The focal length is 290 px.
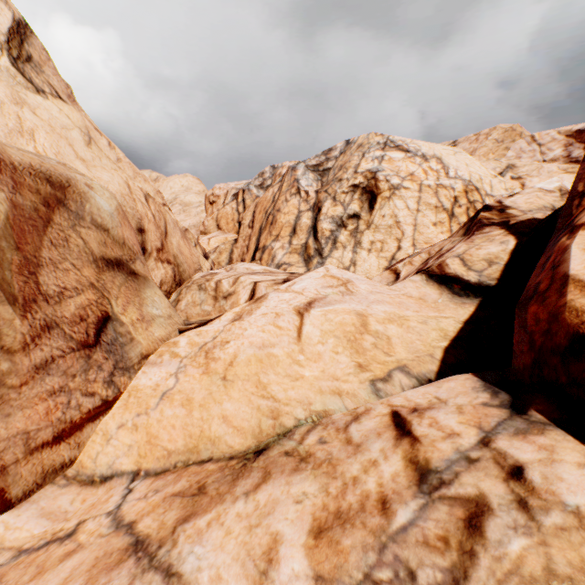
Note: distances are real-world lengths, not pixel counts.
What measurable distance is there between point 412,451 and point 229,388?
142 inches

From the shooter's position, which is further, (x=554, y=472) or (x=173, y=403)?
(x=173, y=403)

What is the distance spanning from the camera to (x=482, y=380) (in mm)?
4332

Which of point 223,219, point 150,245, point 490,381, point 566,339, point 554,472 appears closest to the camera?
point 554,472

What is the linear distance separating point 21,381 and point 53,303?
1366 millimetres

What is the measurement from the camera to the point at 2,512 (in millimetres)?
4734

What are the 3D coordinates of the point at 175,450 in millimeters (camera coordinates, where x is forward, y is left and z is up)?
(5508, 2212, -2969)

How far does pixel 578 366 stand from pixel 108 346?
7563 mm

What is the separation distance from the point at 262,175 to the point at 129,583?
39.6 m

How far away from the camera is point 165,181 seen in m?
56.4

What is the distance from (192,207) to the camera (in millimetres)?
46000

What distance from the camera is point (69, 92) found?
466 inches

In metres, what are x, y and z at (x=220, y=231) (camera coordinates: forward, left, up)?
(38.84, 9.53, 8.07)

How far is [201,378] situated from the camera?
20.7 ft

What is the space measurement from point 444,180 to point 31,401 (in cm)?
2002

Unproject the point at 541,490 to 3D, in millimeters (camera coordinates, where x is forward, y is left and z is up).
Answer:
(2613, -2225, -1768)

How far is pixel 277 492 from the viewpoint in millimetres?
3807

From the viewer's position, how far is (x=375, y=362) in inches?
239

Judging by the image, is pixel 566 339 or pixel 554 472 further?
pixel 566 339

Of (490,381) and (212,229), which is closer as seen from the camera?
(490,381)

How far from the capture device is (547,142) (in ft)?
184

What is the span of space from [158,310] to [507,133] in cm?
8002

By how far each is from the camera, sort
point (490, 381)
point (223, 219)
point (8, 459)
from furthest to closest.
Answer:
point (223, 219) → point (8, 459) → point (490, 381)
